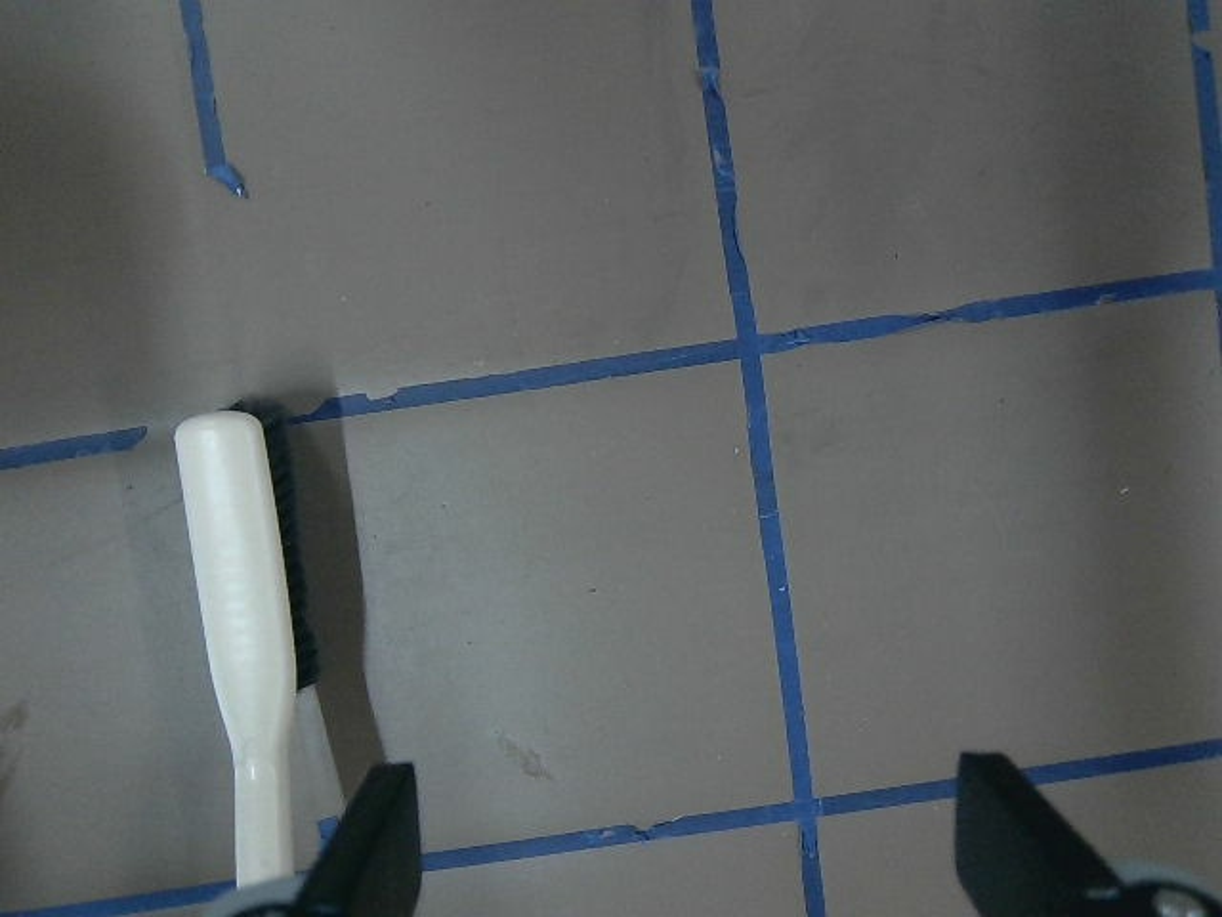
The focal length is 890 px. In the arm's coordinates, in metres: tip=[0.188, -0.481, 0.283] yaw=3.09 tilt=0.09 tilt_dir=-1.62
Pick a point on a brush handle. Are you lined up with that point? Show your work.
Brush handle: pixel (222, 453)
Where the gripper would land: (641, 563)
Gap right in the image ≈ -0.184 m
Gap up in the image ≈ 0.060 m
Image right, in the arm's axes = (cos(yaw), sin(yaw)) = (cos(3.09), sin(3.09)) = (-0.999, 0.052)
Image up, in the arm's axes = (-sin(yaw), cos(yaw)) = (-0.052, -0.999)
Move = gap right · image right + gap up · image up = -0.184 · (-0.999, 0.052) + 0.060 · (-0.052, -0.999) = (0.181, -0.070) m
New position = tip + move = (0.188, -0.481) + (0.181, -0.070) = (0.369, -0.551) m
Length of the move = √(0.181² + (-0.070)²) = 0.194 m
Lined up (within 0.02 m)? 0.194 ≥ 0.02, so no
